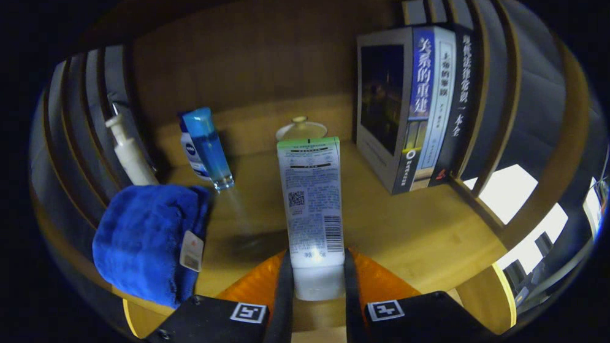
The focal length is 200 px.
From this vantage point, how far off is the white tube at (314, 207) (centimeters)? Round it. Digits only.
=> 12
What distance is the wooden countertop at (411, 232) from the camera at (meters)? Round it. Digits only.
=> 0.22
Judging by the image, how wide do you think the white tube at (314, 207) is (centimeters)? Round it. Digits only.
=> 3
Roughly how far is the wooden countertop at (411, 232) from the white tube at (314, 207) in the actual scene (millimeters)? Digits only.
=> 170
